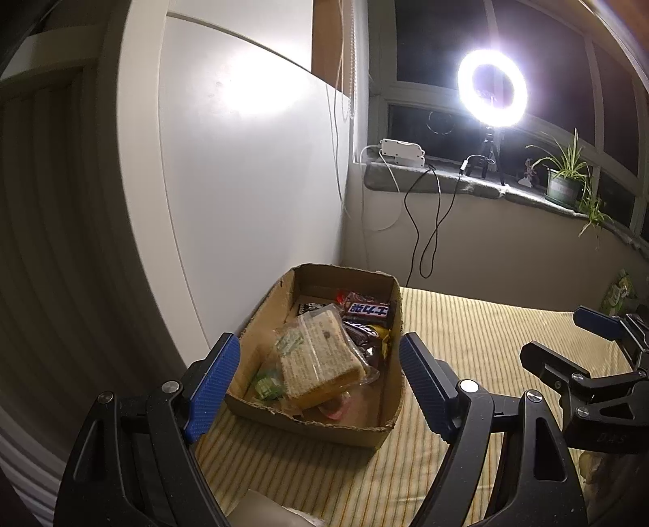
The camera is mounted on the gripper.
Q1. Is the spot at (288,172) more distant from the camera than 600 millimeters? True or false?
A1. false

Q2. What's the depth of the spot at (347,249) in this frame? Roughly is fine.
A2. 802 millimeters

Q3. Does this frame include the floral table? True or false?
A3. false

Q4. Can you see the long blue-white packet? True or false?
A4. false

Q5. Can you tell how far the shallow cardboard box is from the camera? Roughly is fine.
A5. 177 millimeters

